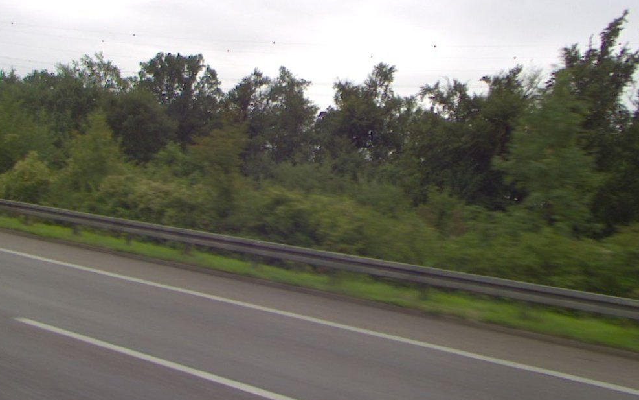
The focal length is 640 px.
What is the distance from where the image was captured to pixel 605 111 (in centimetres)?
5211

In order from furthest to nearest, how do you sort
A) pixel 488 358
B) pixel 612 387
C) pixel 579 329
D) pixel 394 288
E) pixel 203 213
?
pixel 203 213, pixel 394 288, pixel 579 329, pixel 488 358, pixel 612 387

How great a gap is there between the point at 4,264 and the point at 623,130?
45.6 meters

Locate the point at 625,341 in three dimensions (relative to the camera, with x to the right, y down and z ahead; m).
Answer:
(4.88, 2.20, 10.66)

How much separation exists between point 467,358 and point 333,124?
62119 mm

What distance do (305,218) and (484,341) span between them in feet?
29.4

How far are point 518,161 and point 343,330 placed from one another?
443 inches

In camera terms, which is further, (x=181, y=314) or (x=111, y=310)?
(x=181, y=314)

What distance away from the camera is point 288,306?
1057cm

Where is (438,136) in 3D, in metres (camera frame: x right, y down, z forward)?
(11.13, -5.74, 61.68)

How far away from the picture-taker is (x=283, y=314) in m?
9.51

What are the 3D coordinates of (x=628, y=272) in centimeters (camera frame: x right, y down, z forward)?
(682, 156, 1479)

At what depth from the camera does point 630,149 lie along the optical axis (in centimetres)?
4684

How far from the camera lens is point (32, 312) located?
7.20 metres

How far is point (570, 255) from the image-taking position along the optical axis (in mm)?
15381

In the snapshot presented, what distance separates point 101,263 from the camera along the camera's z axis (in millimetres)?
12997

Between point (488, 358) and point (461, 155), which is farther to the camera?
point (461, 155)

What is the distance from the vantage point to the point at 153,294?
978 centimetres

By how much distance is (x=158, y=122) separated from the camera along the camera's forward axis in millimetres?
57847

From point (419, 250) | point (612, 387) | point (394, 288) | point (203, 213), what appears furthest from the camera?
point (203, 213)

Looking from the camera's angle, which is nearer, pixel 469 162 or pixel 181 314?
pixel 181 314

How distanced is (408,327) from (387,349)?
7.12 ft

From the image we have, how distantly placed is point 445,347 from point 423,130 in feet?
177
